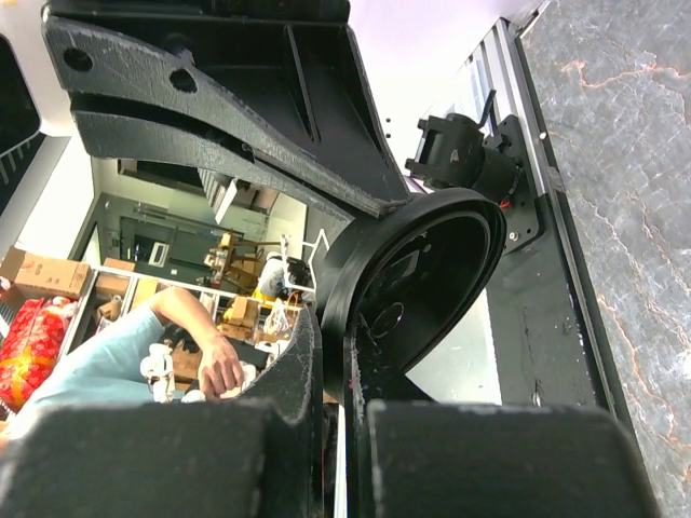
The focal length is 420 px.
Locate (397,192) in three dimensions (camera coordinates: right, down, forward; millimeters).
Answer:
(17, -21, 133)

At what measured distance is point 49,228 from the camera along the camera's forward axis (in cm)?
424.1

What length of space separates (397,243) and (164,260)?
18.627ft

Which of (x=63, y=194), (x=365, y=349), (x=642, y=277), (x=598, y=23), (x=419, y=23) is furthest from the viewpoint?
(x=63, y=194)

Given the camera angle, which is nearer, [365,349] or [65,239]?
[365,349]

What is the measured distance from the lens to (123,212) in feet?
16.95

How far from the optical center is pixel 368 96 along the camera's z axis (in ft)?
0.49

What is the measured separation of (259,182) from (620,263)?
1.221 ft

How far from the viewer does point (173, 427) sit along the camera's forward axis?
0.108ft

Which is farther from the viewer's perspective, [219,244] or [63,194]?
[219,244]

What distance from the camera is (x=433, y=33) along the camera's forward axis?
70.8 cm

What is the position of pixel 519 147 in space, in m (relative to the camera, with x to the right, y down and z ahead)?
(0.229, -0.146, 0.545)

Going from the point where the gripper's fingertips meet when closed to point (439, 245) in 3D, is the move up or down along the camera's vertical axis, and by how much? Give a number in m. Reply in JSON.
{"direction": "up", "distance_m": 0.027}

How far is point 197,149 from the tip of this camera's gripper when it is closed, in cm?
8.0

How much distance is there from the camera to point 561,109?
1.653 ft

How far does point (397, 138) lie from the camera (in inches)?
34.71

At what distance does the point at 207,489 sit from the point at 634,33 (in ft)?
1.86

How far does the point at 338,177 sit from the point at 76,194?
5478 mm

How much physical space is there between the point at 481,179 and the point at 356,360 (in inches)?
18.13

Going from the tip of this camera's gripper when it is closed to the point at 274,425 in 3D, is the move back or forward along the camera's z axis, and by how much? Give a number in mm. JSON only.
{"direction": "back", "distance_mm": 111}

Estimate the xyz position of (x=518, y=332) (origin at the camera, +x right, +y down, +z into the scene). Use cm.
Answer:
(19.9, 8.3, 47.7)

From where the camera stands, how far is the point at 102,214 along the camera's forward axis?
505.7 cm

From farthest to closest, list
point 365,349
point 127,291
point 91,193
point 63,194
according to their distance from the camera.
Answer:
point 91,193 > point 63,194 > point 127,291 > point 365,349

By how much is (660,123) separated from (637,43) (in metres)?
0.10

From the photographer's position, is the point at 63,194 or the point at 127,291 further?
the point at 63,194

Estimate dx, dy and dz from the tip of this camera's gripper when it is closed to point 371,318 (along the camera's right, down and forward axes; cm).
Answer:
(1.3, 0.3, 1.9)

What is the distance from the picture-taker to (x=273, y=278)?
388.2 cm
